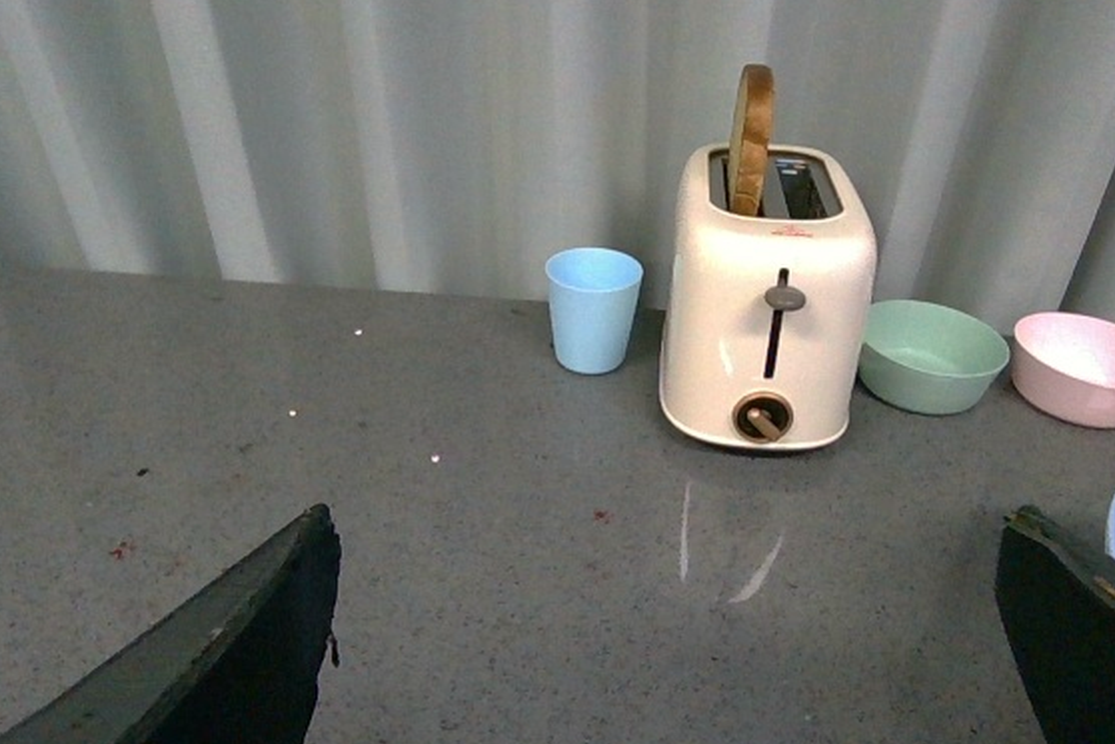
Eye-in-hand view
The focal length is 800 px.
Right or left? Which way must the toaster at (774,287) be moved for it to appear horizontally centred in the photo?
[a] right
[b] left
b
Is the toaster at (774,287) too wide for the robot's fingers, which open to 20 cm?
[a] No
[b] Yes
a
